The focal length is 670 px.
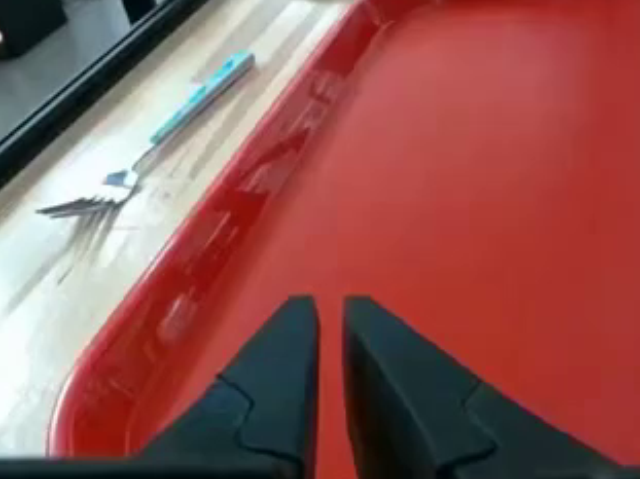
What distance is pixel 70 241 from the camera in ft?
1.169

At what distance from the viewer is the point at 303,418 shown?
69 mm

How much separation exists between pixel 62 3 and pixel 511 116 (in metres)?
4.054

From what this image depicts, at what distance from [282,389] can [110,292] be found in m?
0.262

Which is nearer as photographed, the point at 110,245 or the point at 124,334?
the point at 124,334

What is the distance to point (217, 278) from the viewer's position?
304 mm

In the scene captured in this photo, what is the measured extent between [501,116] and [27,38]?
3.485m

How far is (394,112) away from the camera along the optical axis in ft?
1.280

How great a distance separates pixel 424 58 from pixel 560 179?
0.159m

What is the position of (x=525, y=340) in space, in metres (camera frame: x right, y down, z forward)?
(0.073, 0.036, 0.246)

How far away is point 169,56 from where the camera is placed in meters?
0.541

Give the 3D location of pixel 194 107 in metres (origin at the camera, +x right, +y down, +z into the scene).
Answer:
(-0.085, -0.089, 0.442)

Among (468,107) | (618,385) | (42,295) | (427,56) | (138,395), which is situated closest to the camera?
(618,385)

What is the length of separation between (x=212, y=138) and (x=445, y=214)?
171mm

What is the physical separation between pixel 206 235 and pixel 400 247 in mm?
88

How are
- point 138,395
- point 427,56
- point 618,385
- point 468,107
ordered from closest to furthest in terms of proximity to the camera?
point 618,385, point 138,395, point 468,107, point 427,56

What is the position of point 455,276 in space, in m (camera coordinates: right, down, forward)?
(0.055, 0.015, 0.277)

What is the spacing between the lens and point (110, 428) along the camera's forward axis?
0.241 meters

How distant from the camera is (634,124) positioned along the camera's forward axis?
0.332m

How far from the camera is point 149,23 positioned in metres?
0.570

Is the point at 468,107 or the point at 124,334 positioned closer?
the point at 124,334

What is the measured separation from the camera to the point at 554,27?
42.8 centimetres

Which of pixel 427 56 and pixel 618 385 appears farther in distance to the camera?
pixel 427 56
